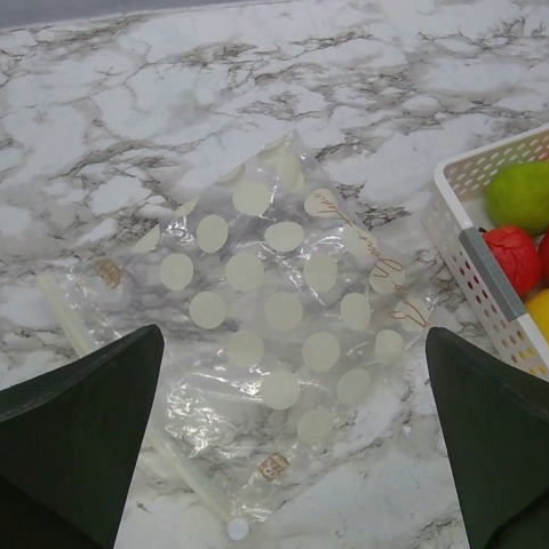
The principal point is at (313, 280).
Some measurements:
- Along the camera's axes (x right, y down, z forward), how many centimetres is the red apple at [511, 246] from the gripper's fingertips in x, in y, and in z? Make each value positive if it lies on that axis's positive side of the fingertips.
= (17.4, -4.7, 22.8)
